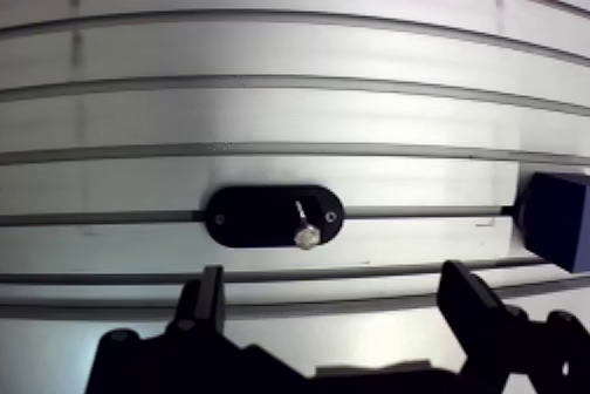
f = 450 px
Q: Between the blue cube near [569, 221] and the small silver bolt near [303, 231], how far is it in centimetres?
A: ~22.9 cm
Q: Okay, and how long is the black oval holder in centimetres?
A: ~10.8 cm
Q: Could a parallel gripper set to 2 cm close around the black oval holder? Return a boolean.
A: false
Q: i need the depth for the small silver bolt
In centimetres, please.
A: ~29.3 cm
